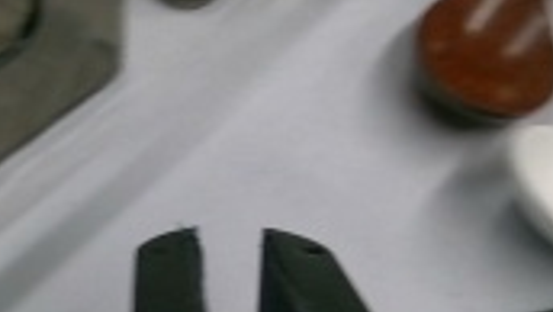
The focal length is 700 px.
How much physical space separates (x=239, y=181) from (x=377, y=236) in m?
0.04

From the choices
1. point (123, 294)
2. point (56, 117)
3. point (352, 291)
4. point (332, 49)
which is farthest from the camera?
point (332, 49)

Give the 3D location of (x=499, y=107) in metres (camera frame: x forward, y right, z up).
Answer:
(0.191, 0.056, 0.011)

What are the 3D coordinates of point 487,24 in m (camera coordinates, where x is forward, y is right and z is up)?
(0.210, 0.057, 0.035)

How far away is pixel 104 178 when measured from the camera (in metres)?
0.17

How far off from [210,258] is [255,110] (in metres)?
0.05

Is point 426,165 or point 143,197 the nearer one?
point 143,197

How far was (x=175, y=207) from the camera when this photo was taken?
0.558ft

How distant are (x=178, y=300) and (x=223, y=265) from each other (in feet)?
0.25

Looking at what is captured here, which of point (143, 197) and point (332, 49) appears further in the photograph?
point (332, 49)

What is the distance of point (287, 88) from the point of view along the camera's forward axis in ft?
0.67

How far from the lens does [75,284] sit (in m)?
0.15

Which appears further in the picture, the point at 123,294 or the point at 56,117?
the point at 56,117

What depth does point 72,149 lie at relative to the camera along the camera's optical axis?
6.90 inches

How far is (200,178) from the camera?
17.7 centimetres

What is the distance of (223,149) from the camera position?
7.27 inches

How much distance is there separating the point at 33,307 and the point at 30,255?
0.01 m

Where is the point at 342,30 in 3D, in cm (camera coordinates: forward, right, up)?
(22.4, 1.9, 3.7)

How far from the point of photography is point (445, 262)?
0.17 meters

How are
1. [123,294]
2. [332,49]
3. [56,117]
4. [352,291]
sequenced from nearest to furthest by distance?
[352,291] < [123,294] < [56,117] < [332,49]

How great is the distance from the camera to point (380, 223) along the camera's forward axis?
7.02 inches

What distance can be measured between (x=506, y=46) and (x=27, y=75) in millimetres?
128

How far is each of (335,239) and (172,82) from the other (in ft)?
0.21
